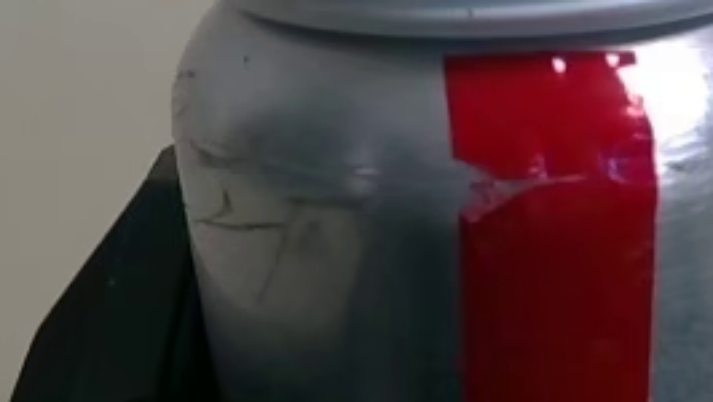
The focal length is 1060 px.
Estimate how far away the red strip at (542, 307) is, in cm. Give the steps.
Physical size ≈ 1.3 cm
Opposite edges: (462, 312), (652, 302)
Size in pixels = √((652 - 462)² + (312 - 302)²) = 190 px
Depth = focal length × physical size / size in pixels = 1060 × 1.3 / 190 = 7.3 cm
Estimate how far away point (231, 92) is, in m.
0.078
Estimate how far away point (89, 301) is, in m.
0.087
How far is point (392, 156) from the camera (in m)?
0.070
